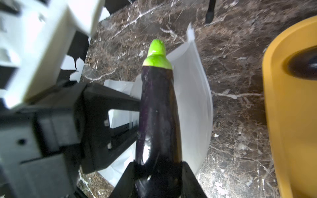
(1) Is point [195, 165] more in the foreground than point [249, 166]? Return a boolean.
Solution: False
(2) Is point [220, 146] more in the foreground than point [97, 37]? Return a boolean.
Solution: True
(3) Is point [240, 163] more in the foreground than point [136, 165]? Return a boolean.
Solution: False
